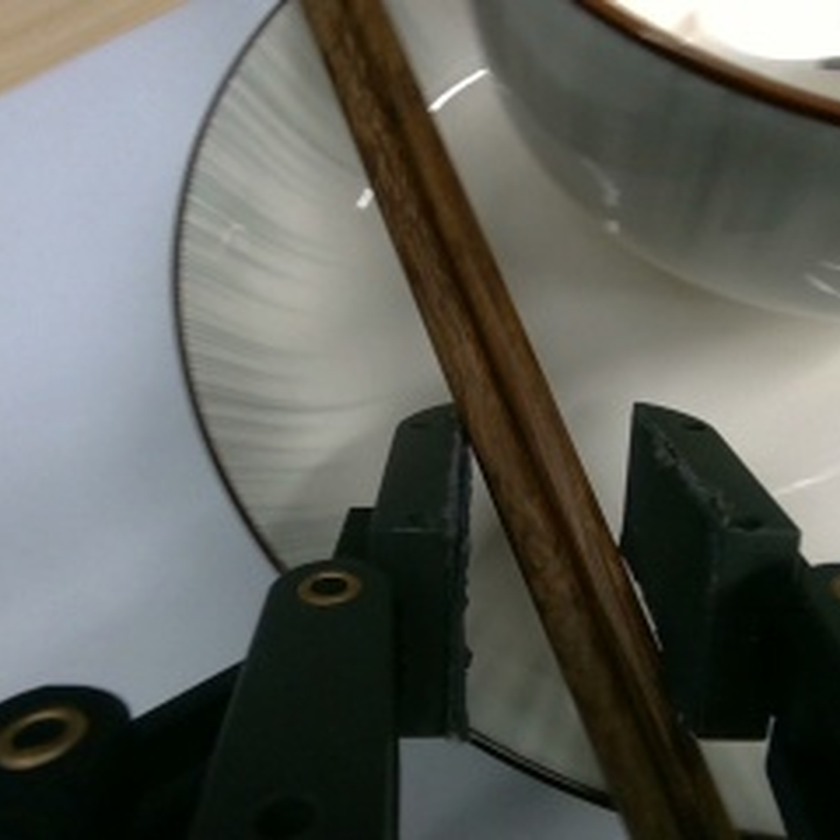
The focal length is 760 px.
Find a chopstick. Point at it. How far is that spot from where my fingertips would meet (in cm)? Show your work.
Where the fingertips would meet: at (548, 470), depth ≈ 11.4 cm
Chopstick: at (649, 761), depth ≈ 7.9 cm
Forward = object depth − fingertip depth = 7.9 − 11.4 = -3.5 cm
Right of the fingertips ≈ 0.8 cm
Down from the fingertips ≈ 2.8 cm
Straight-line distance = √(forward² + right² + down²) = √((-3.5)² + 0.8² + 2.8²) = 4.6 cm
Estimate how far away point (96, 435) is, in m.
0.139
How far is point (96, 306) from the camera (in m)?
0.149
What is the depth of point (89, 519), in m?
0.134
